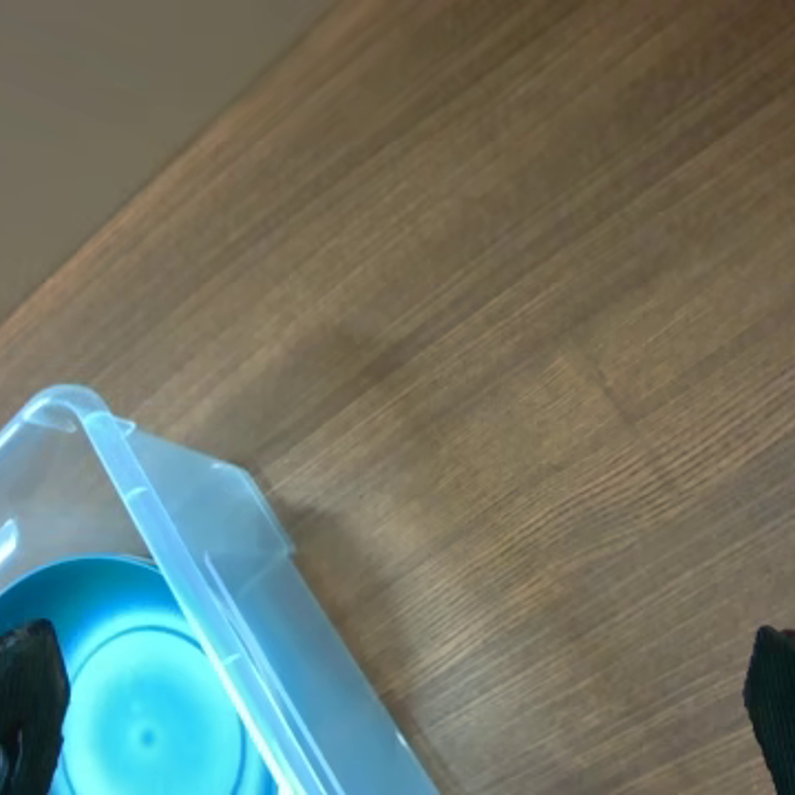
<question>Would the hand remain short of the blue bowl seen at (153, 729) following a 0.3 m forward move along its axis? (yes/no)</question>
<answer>No.</answer>
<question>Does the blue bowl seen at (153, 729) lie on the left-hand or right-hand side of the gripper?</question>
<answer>Left, judging by the image.</answer>
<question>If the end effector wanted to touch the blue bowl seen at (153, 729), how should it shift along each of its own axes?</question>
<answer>It's 0.145 m left, 0.248 m down and 0.198 m forward in the gripper's frame.</answer>
